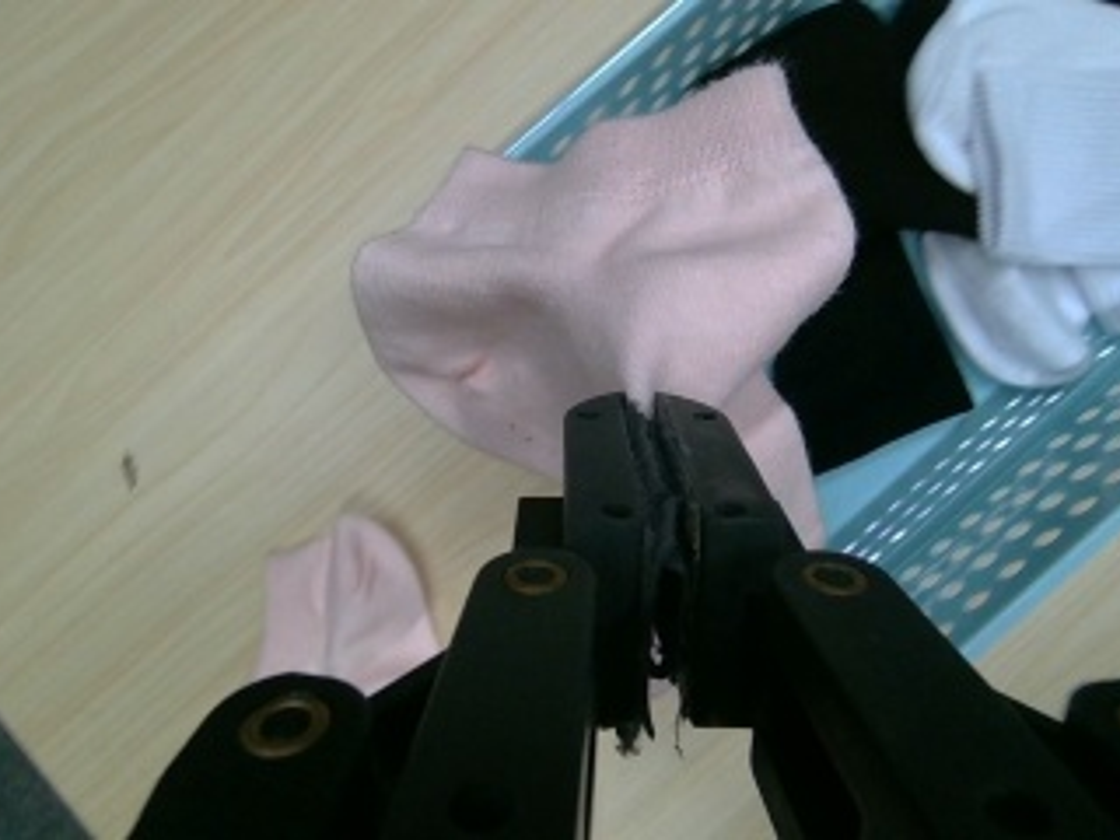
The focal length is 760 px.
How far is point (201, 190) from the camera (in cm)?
33.0
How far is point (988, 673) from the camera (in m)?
0.31
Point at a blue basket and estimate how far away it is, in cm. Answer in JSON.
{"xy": [988, 502], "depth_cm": 28.7}
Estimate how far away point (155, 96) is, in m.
0.33
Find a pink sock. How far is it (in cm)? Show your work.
Position in the image: (348, 631)
Endpoints: (268, 593), (425, 610)
Size in pixels = √((425 - 268)² + (610 - 593)²) = 158 px
Physical size ≈ 6.7 cm
Depth = focal length · physical size / size in pixels = 760 · 6.7 / 158 = 32.2 cm
